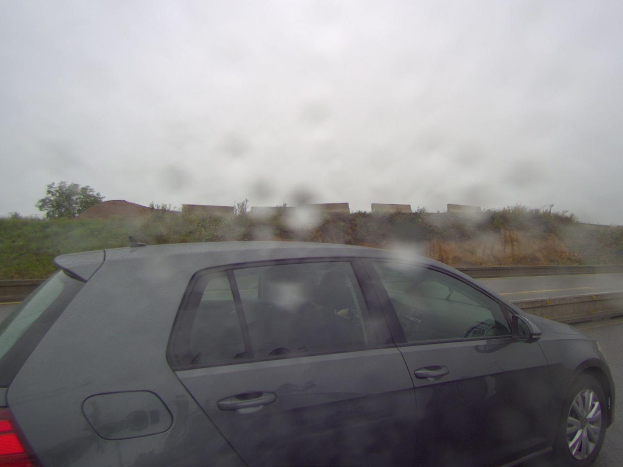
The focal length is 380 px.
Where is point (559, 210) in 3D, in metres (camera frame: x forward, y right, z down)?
(33.89, 22.21, -1.97)

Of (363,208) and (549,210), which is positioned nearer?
(363,208)

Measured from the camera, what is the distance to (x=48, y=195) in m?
57.3

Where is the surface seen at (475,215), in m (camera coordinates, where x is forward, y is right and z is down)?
(29.64, 12.80, -1.38)

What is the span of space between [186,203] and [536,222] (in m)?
27.4

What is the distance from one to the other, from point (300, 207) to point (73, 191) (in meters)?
47.5

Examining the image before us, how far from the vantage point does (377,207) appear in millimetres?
28882

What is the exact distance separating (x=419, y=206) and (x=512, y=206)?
8.14m

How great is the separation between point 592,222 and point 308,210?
2947 centimetres

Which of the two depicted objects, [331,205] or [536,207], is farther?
[536,207]

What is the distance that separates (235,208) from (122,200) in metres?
14.4

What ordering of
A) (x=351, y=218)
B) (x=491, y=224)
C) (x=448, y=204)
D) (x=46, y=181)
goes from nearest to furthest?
(x=351, y=218) < (x=491, y=224) < (x=448, y=204) < (x=46, y=181)

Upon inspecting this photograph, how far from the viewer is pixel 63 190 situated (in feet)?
192

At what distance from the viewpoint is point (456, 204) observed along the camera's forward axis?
1296 inches

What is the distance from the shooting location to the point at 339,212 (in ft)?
94.0

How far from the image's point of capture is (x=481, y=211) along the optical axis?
30.4m

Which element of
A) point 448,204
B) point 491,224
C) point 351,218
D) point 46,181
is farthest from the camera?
point 46,181

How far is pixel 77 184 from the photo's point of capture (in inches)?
2353

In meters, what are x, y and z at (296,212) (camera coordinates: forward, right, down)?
(27.26, -1.06, -1.44)

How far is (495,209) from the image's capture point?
30980 mm

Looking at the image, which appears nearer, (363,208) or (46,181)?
(363,208)

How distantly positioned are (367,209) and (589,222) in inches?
970

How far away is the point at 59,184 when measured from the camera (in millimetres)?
57003
